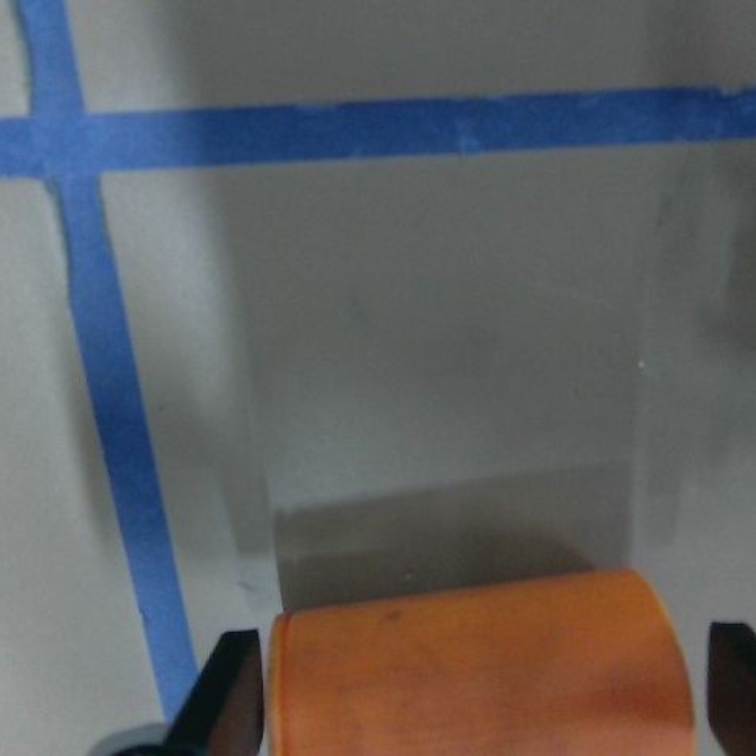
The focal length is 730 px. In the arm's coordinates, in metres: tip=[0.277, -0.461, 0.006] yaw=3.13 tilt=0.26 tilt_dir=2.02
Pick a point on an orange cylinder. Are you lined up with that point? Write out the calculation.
Orange cylinder: pixel (552, 665)
Spot straight below the gripper: (478, 642)
Error right in the picture ≈ 0.011 m
Error up in the picture ≈ 0.009 m (as if seen from straight overhead; perspective puts the point's pixel below the landing spot)
Picture right, in the arm's axes = (cos(yaw), sin(yaw)) = (cos(3.13), sin(3.13)) = (-1.000, 0.012)
Picture up, in the arm's axes = (-sin(yaw), cos(yaw)) = (-0.012, -1.000)
Move = error right * picture right + error up * picture up = 0.011 * (-1.000, 0.012) + 0.009 * (-0.012, -1.000) = (-0.011, -0.009) m
Target = tip + move = (0.277, -0.461) + (-0.011, -0.009) = (0.266, -0.470) m
Length of the move = sqrt((-0.011)^2 + (-0.009)^2) = 0.014 m
Lined up (within 0.02 m)? 0.014 < 0.02, so yes
